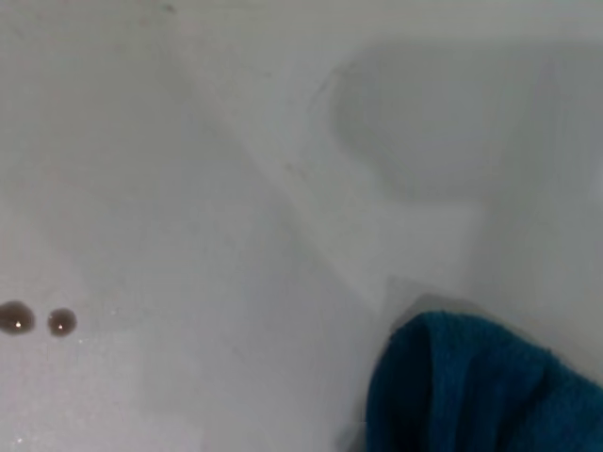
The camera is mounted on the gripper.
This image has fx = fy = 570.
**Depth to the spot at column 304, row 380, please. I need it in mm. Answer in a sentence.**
The spot at column 304, row 380 sits 189 mm from the camera.

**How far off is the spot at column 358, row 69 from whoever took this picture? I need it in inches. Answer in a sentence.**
The spot at column 358, row 69 appears at a camera distance of 7.8 in.

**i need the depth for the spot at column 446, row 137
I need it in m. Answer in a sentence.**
The camera is separated from the spot at column 446, row 137 by 0.202 m.

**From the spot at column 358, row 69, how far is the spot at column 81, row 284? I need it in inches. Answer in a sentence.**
The 3D distance between the spot at column 358, row 69 and the spot at column 81, row 284 comes to 4.5 in.

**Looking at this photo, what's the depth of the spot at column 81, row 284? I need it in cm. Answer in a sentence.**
Seen from the camera, the spot at column 81, row 284 lies at a depth of 17.8 cm.

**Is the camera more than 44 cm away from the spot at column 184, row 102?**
No

